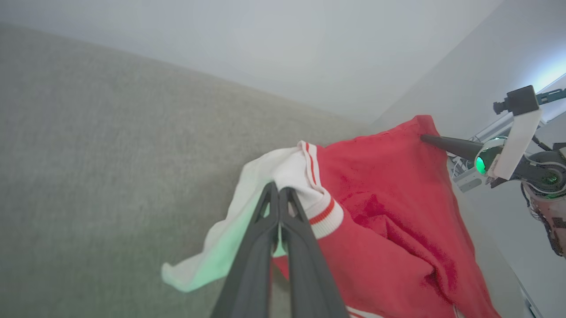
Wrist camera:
[request] Along the viewing direction, how far away is the surface at (214, 209)? (in cm) Format: JSON
[reply] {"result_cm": 17.8}
[request] is the surface at (87, 47) closer than 50 cm to the camera
Format: JSON
[reply] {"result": true}
[request] Need to know if the surface at (41, 65) is further from the camera than the surface at (40, 168). Format: JSON
[reply] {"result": true}
[request] Distance of the surface at (59, 169) from the lens? (in cm) Format: JSON
[reply] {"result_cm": 14.6}
[request] How far would I have to move to get from the surface at (59, 169) to the surface at (87, 47) in a straight line? (in cm) Format: JSON
[reply] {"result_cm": 16.0}
[request] Does the camera see the surface at (50, 233) at a greater distance than the surface at (89, 151)? Format: JSON
[reply] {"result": false}
